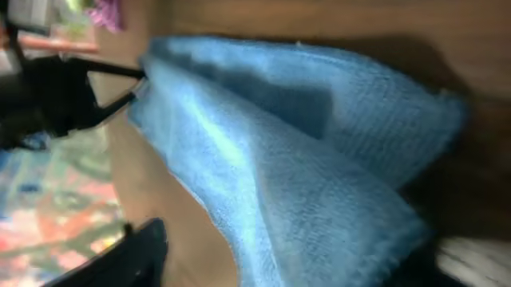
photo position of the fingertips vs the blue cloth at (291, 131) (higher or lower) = lower
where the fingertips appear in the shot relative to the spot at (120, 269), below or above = above
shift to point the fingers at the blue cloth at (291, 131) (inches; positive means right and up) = [+0.5, +1.4]
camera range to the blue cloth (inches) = 3.6
